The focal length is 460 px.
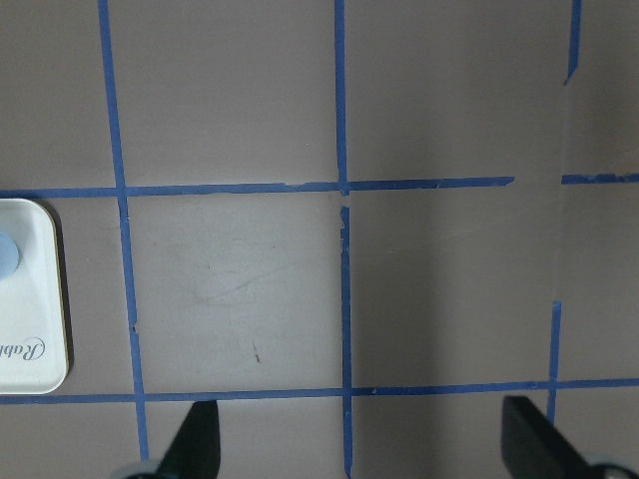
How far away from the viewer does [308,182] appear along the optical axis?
502 millimetres

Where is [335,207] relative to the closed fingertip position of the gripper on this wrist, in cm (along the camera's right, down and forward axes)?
(0.3, -9.5, 34.6)

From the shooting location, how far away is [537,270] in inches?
20.48

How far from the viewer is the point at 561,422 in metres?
0.550

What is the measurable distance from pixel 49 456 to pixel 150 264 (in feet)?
0.886

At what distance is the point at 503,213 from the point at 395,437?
29.1 centimetres

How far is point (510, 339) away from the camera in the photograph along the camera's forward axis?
53.3 centimetres

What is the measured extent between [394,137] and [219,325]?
0.287 m

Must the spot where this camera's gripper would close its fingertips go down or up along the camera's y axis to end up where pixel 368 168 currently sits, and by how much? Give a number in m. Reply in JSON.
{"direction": "up", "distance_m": 0.137}

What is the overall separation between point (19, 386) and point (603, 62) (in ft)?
2.426

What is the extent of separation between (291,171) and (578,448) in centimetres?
47.6

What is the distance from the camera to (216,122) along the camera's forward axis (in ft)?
1.609

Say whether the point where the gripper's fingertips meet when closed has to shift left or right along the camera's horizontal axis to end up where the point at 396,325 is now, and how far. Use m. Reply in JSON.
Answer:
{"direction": "right", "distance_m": 0.073}

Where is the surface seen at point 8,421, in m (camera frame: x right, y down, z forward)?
(-0.370, 0.213, 0.543)

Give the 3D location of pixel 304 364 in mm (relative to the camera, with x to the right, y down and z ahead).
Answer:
(-21, 143, 535)

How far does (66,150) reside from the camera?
1.619 feet

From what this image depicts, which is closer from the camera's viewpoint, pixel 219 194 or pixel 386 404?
pixel 219 194

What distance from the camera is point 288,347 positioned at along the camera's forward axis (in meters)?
0.532

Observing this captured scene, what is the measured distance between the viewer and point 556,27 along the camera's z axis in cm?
47.9

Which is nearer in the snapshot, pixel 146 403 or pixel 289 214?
pixel 289 214

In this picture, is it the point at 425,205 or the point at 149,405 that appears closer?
the point at 425,205

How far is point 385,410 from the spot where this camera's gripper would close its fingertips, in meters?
0.415

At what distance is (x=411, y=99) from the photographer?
0.489 meters

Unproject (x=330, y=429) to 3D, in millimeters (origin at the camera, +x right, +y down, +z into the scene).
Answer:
(10, 223, 549)

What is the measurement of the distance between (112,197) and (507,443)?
1.550 ft
